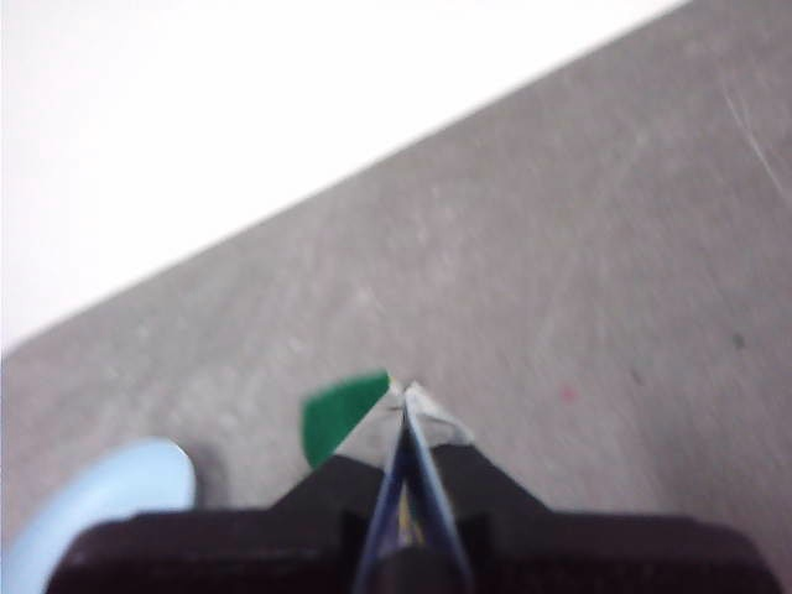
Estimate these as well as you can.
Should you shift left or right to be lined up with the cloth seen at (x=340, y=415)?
Left.
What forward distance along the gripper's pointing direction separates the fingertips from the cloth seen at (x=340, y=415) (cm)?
18.1 centimetres.
